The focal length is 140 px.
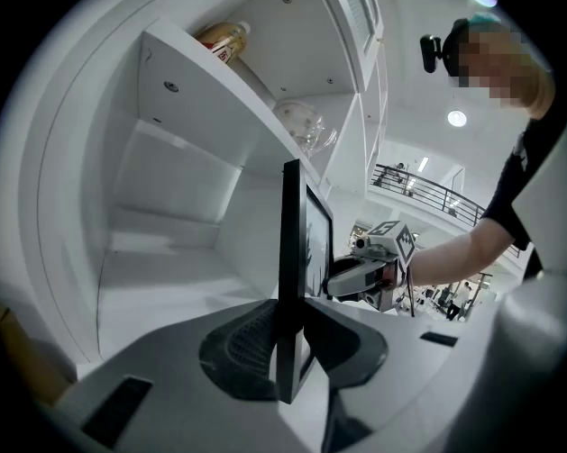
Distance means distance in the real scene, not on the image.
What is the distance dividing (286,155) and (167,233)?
0.980ft

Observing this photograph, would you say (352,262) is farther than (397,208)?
No

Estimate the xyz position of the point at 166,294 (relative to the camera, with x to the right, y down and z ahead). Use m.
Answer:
(-0.172, 0.098, 0.151)

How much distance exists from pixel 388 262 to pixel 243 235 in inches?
11.03

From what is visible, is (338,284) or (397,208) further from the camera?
(397,208)

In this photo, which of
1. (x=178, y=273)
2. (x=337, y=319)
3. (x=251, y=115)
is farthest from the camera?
(x=178, y=273)

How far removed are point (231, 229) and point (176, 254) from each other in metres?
0.139

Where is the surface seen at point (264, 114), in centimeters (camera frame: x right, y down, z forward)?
(-1.6, -9.3, 9.5)

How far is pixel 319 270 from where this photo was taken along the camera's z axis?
0.483ft

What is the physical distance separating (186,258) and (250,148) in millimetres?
256

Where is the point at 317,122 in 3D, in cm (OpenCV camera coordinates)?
(5.0, -15.7, 17.4)

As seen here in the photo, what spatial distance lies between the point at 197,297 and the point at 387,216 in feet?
16.108

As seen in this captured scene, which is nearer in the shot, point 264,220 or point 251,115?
point 251,115

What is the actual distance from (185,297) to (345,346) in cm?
21.9

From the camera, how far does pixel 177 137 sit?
0.204m

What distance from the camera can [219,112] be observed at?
9.5 cm

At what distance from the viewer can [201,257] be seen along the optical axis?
29.1 cm

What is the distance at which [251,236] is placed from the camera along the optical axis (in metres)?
0.285

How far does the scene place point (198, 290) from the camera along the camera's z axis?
194 mm

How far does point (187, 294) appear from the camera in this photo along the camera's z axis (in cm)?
17.5

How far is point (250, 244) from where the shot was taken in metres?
0.285

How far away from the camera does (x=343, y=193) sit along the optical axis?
0.863 meters

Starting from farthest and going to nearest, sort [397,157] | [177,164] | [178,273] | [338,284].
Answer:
1. [397,157]
2. [177,164]
3. [178,273]
4. [338,284]
